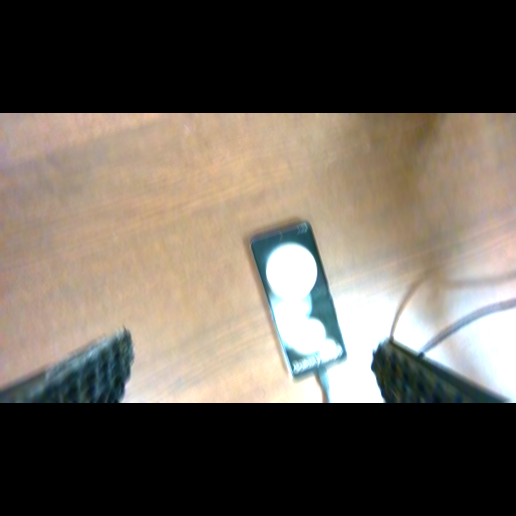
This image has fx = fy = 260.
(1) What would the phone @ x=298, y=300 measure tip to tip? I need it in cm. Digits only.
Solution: 16.4
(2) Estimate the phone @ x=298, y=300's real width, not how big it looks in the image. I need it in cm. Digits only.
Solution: 6.8
